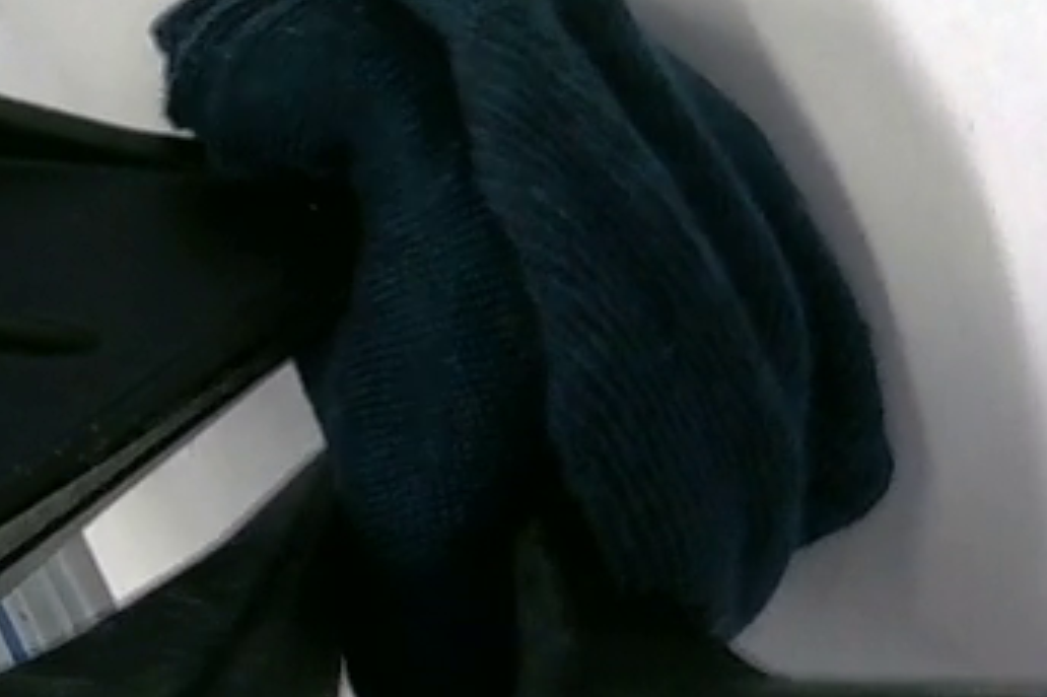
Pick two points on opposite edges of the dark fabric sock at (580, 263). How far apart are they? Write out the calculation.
Actual size ≈ 5.3 cm
Edges: (309, 351), (796, 194)
Size in pixels = sqrt((796 - 309)^2 + (351 - 194)^2) = 512 px
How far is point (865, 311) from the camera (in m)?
0.11
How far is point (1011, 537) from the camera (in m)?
0.11
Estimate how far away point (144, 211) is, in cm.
12.4
